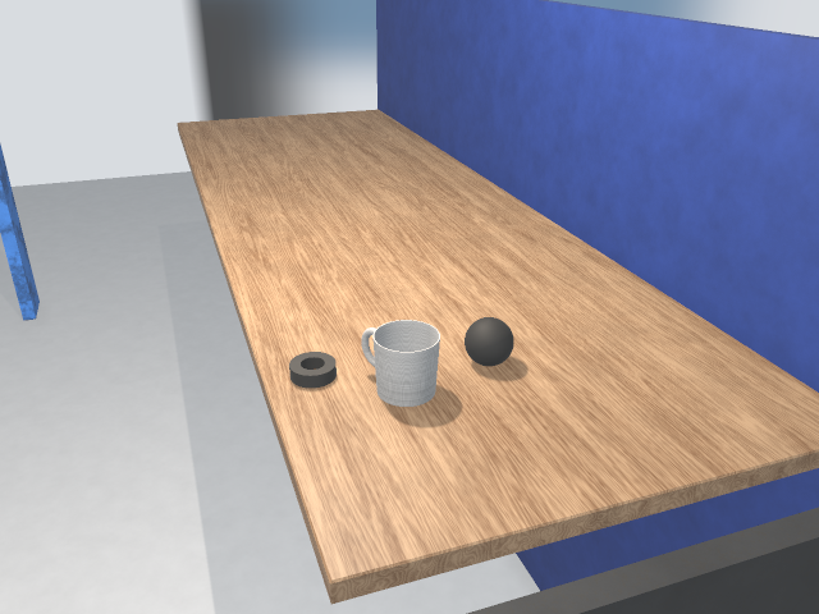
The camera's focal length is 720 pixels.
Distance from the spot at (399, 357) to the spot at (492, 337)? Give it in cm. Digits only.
14.8
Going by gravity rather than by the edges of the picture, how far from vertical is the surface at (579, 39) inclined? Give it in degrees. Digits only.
0
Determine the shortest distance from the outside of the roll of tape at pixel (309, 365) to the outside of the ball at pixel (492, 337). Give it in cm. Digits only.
17.5
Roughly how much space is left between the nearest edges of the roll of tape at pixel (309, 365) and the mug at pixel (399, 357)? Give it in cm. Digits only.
3.9
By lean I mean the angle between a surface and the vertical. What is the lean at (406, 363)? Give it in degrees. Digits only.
3
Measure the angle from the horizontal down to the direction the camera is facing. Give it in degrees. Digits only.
27
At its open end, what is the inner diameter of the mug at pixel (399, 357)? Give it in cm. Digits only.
8.1
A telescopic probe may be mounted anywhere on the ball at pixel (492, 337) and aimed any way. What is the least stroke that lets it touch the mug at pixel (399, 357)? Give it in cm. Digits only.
5.9
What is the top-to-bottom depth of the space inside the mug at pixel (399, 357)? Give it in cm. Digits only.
7.8
